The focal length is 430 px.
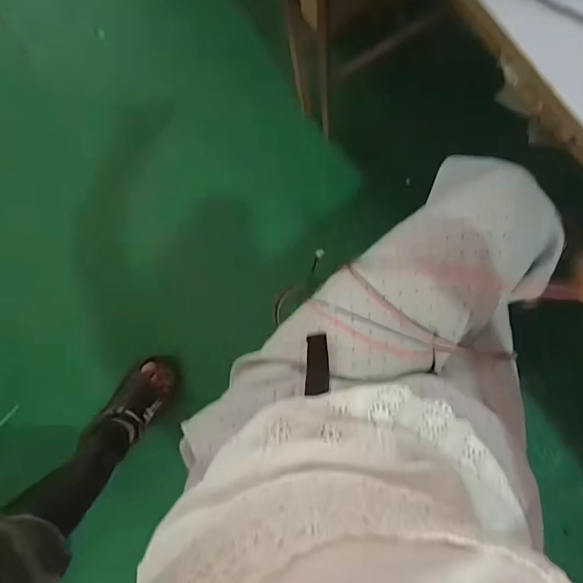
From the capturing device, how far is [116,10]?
4.294 feet

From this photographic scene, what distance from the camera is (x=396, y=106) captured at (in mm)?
1140

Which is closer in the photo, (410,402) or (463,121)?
(410,402)

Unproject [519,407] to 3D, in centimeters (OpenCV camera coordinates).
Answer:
(28.9, 14.5, 50.4)

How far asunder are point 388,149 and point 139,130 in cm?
62.3

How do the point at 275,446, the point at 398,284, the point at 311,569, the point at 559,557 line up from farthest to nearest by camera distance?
the point at 559,557
the point at 398,284
the point at 275,446
the point at 311,569

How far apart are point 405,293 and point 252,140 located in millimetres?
817

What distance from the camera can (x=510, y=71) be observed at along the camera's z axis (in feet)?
1.264

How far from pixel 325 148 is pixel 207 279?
0.469 m

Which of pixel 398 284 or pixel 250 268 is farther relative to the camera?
pixel 250 268

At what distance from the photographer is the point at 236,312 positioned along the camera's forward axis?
116.2 centimetres

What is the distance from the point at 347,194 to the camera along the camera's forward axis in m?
1.189

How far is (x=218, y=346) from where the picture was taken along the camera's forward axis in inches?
45.32

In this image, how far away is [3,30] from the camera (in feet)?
4.261

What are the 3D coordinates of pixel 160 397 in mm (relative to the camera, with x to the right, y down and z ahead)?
(-291, 244, 1059)

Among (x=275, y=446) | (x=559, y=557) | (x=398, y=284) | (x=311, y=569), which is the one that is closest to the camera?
(x=311, y=569)

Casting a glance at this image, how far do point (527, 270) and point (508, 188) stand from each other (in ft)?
0.373

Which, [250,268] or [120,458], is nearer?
[120,458]

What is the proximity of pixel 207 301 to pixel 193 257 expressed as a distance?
0.387 feet

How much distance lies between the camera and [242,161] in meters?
1.146

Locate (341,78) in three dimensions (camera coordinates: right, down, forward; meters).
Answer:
(0.138, -0.555, 1.121)

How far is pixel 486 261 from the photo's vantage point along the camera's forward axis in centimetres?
45.0

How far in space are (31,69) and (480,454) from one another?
57.49 inches
